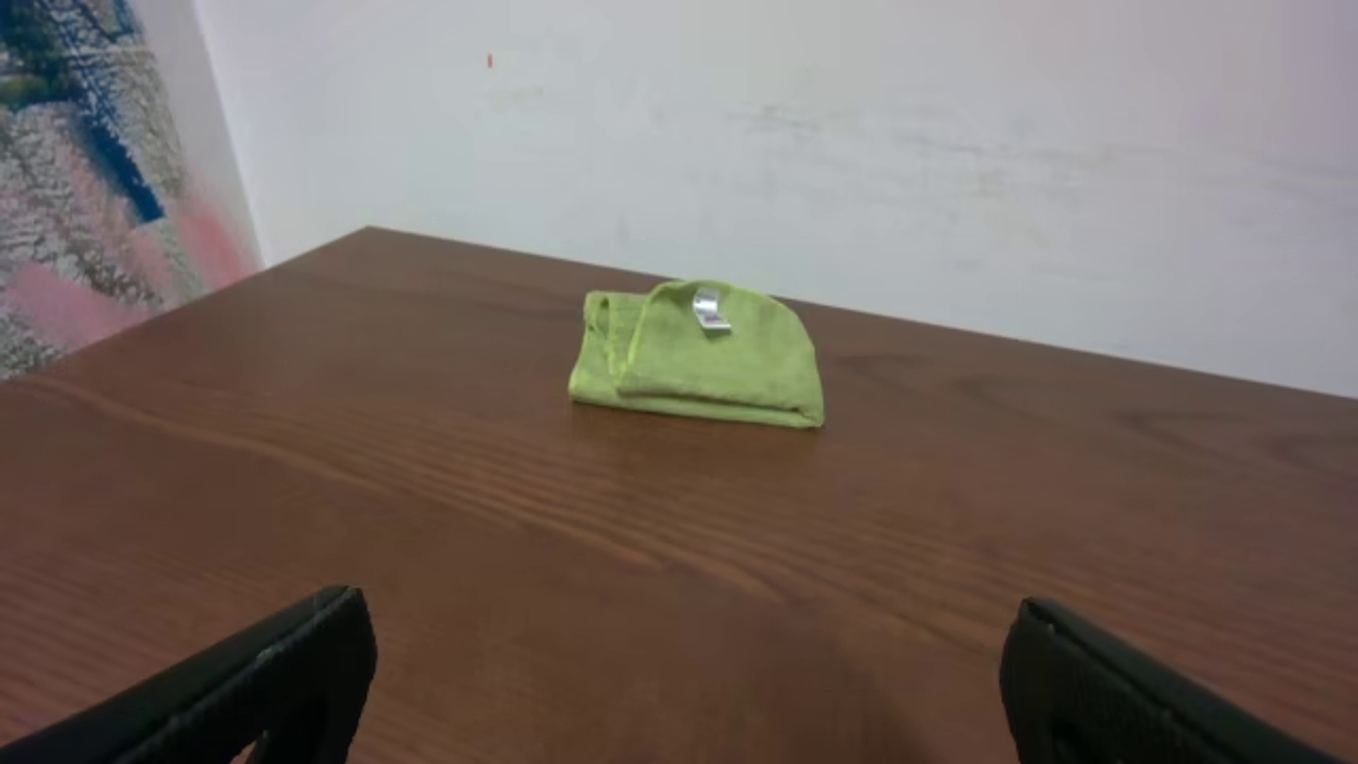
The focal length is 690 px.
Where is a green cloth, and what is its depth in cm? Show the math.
Location: (667, 368)
Edges: (584, 337), (812, 360)
Span in the image = √((812 − 584)² + (360 − 337)²) = 229 px
Actual span ≈ 15.9 cm
Depth = focal length × actual span ÷ span in the image = 690 × 15.9 ÷ 229 = 47.9 cm
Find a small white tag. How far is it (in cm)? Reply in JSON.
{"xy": [705, 298], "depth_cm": 50.0}
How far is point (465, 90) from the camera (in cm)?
67.8
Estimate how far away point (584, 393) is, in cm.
45.1
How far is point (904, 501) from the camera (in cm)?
39.4
